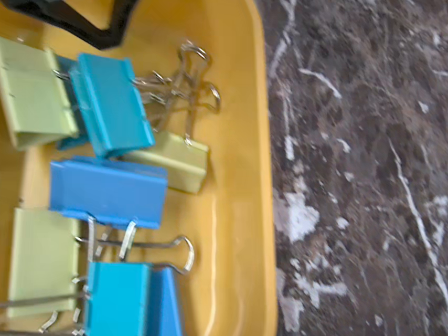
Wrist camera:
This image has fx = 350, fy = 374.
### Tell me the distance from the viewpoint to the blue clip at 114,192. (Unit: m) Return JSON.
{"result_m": 0.186}

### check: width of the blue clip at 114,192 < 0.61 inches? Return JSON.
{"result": false}

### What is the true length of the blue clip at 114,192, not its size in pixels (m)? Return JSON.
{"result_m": 0.058}

